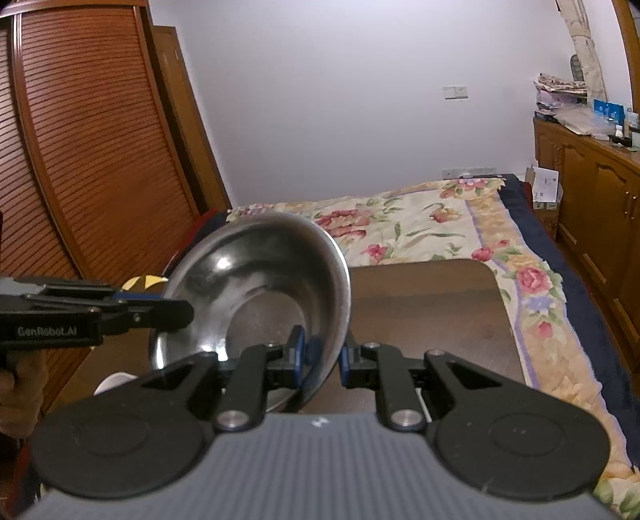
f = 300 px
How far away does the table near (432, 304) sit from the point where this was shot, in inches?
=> 13.6 in
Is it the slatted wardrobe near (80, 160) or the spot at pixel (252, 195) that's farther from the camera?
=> The spot at pixel (252, 195)
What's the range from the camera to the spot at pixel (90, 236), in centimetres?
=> 83.7 cm
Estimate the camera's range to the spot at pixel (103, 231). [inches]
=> 35.3 in
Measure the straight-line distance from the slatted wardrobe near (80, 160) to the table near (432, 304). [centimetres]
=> 119.5 cm
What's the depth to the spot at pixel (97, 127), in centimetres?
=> 81.4 cm
